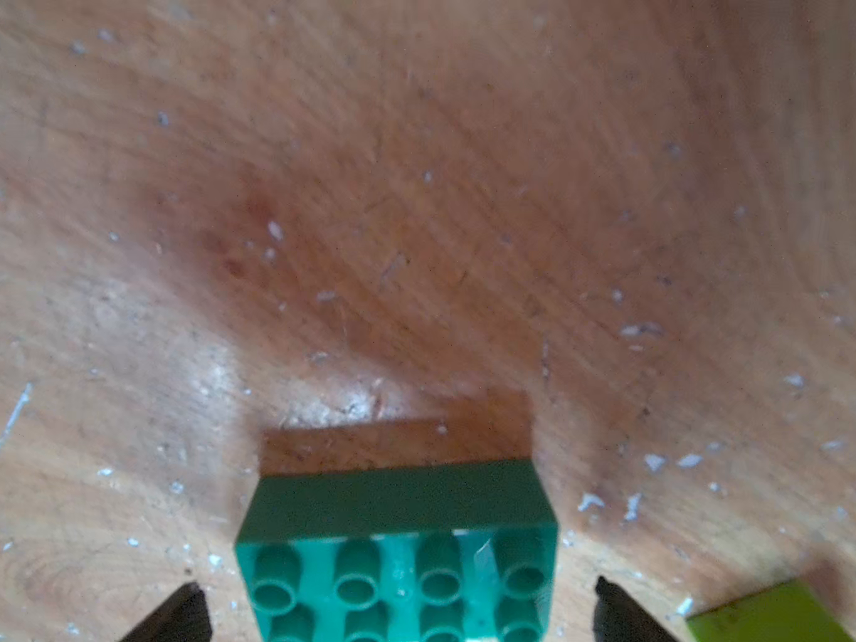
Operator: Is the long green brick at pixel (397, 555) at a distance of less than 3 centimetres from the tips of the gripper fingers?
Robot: Yes
